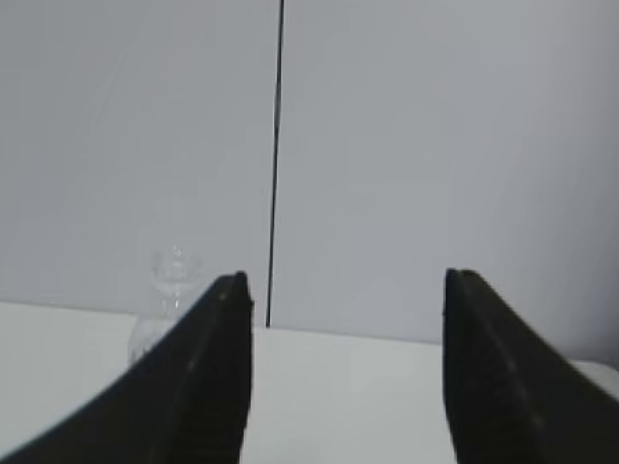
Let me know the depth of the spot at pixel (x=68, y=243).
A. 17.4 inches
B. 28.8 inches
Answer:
B
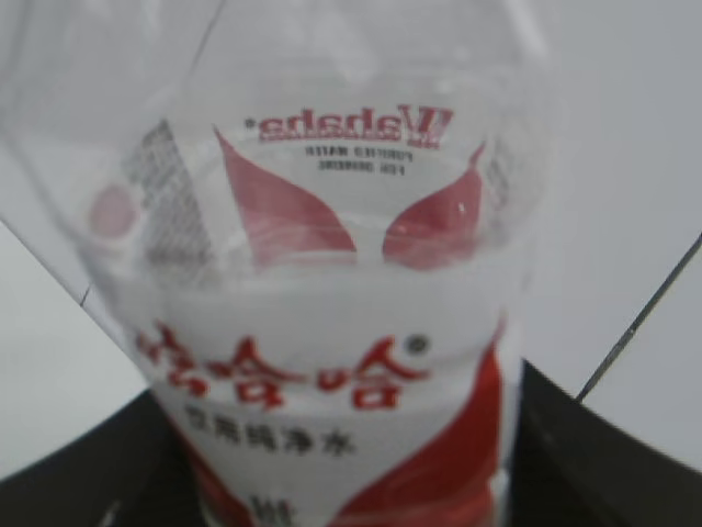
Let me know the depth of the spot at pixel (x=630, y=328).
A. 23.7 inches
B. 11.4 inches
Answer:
B
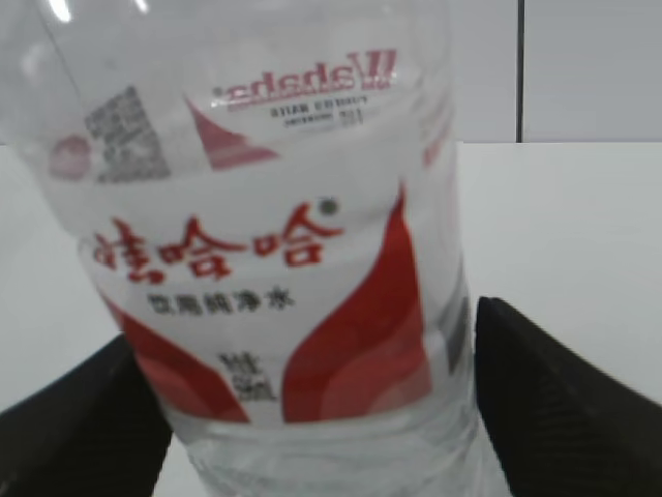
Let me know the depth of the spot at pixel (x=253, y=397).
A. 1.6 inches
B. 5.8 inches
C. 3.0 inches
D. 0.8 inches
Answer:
C
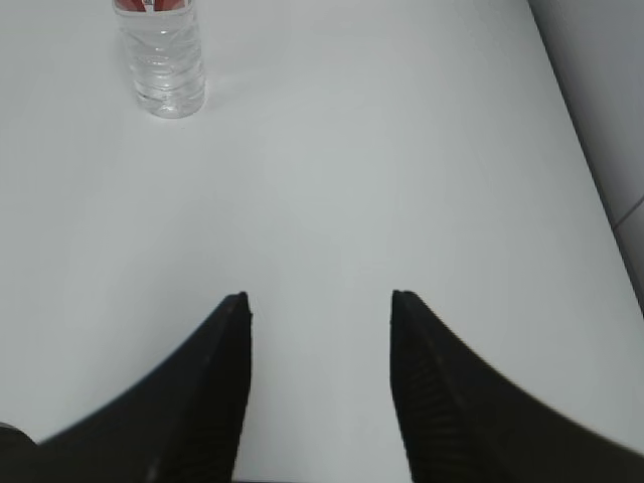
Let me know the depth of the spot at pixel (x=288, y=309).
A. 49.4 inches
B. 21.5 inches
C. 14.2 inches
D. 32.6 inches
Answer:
C
